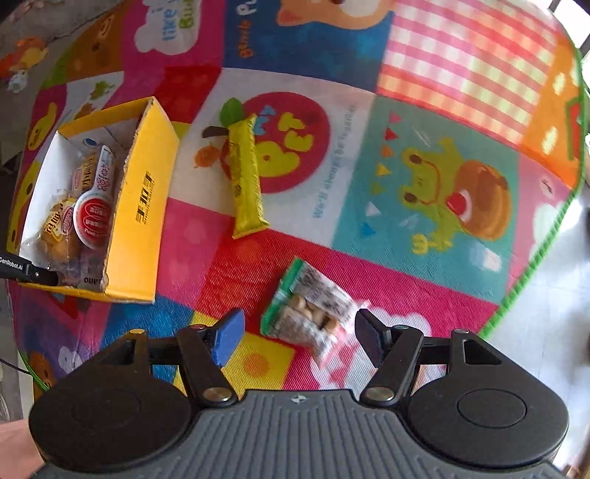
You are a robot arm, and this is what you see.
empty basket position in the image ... Can't see any empty basket
